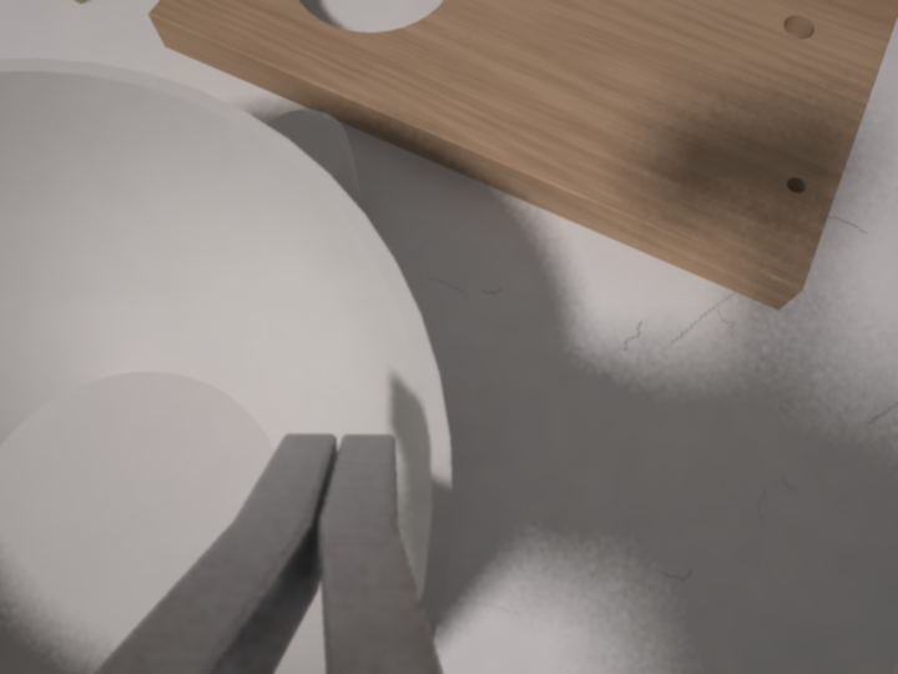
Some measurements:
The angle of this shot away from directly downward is 20 degrees.
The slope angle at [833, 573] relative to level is 0 degrees.
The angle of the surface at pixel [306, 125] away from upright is 90 degrees.
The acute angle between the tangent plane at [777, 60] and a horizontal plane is 0 degrees.
